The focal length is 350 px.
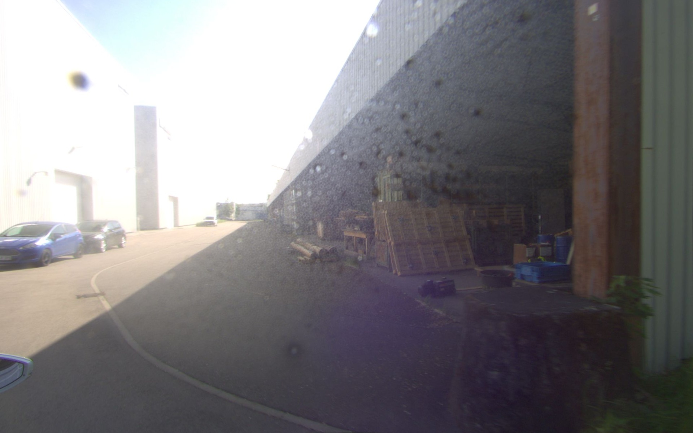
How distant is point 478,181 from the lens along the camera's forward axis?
11812 mm

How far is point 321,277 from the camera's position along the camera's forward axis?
27.0 feet

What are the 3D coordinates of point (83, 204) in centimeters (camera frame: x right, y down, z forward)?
(-1918, -132, 2578)

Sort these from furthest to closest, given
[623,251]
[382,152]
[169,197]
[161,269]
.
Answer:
[169,197]
[382,152]
[161,269]
[623,251]

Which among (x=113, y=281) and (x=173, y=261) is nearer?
(x=113, y=281)

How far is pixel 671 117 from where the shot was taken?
283 cm

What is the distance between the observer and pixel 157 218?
43.5 metres

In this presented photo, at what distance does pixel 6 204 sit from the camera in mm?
16975

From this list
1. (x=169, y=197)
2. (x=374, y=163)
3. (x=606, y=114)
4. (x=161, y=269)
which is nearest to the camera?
(x=606, y=114)

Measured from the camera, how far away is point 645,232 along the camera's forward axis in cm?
275

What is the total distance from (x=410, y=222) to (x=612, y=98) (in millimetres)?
5826

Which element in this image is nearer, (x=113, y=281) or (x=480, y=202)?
(x=113, y=281)

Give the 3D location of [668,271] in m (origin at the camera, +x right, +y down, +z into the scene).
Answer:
(2.59, 0.38, 2.86)

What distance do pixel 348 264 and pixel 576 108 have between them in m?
7.44

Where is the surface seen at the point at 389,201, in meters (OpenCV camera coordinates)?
(1.48, -0.74, 12.30)

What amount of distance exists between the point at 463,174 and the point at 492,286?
622cm

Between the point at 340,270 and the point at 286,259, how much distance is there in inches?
125

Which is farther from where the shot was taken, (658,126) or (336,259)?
(336,259)

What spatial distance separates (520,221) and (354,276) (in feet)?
21.2

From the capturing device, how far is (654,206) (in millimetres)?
2782

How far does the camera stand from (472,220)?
32.8ft

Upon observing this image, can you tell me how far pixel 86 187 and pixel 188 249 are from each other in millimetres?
14917

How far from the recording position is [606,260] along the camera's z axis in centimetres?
270
